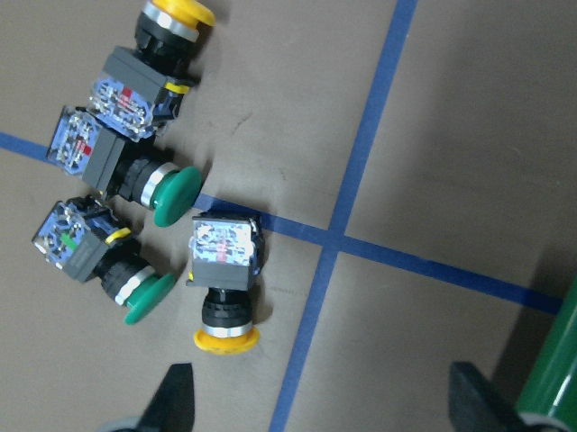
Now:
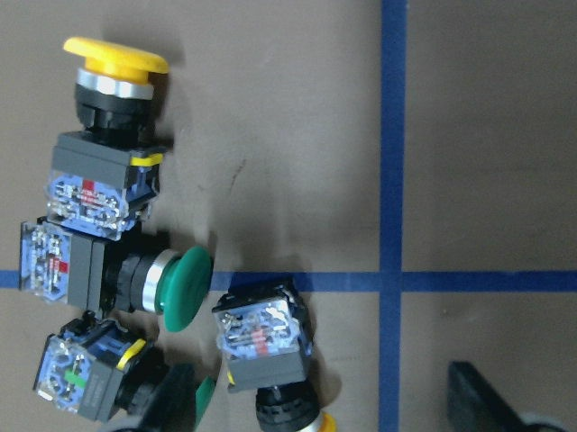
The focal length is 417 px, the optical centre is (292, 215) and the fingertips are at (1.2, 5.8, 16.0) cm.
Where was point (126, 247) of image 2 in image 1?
[140, 150]
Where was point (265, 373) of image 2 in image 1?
[218, 277]
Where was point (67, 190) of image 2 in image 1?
[109, 91]
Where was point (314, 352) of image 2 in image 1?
[259, 278]
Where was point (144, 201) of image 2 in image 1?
[164, 120]
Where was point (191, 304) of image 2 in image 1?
[177, 210]
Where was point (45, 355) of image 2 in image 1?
[50, 216]
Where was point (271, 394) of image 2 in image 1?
[218, 295]
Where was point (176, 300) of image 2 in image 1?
[167, 202]
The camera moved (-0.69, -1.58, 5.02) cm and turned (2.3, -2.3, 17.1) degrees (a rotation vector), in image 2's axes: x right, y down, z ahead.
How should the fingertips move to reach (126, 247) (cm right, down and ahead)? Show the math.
Match in image 1: (140, 150)
Lens distortion: small
With the camera's turn undone = (140, 150) rotated by (-2.3, 2.3, -17.1) degrees = (149, 212)
Parallax in y = 212 - 247 = -35 px
Pixels from centre = 212 - 215 = -3 px
Depth = (focal length * move down - pixels from centre * move ahead) / parallax = (417 * (-1.58) - (-3) * 5.02) / (-35) = (-658.86 - (-15.06)) / (-35) = -643.8 / (-35) = 18.4 cm
Right of the camera = (x - centre x) * depth / focal length = (126 - 292) * 18.4 / 417 = -7.3 cm
Down from the camera = (y - centre y) * depth / focal length = (247 - 215) * 18.4 / 417 = 1.4 cm
Offset = (right, down, depth) - fingertips = (-7.3, 1.4, 18.4) - (1.2, 5.8, 16.0) = (-8.5, -4.4, 2.4) cm
Between the fingers? no
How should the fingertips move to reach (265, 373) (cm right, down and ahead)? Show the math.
Match in image 1: (218, 277)
Lens distortion: small
With the camera's turn undone = (218, 277) rotated by (-2.3, 2.3, -17.1) degrees = (258, 310)
Parallax in y = 310 - 373 = -63 px
Pixels from centre = 310 - 215 = 95 px
Depth = (focal length * move down - pixels from centre * move ahead) / parallax = (417 * (-1.58) - 95 * 5.02) / (-63) = (-658.86 - 476.9) / (-63) = -1135.76 / (-63) = 18.0 cm
Right of the camera = (x - centre x) * depth / focal length = (265 - 292) * 18.0 / 417 = -1.2 cm
Down from the camera = (y - centre y) * depth / focal length = (373 - 215) * 18.0 / 417 = 6.8 cm
Offset = (right, down, depth) - fingertips = (-1.2, 6.8, 18.0) - (1.2, 5.8, 16.0) = (-2.4, 1.0, 2.0) cm
Between the fingers? no
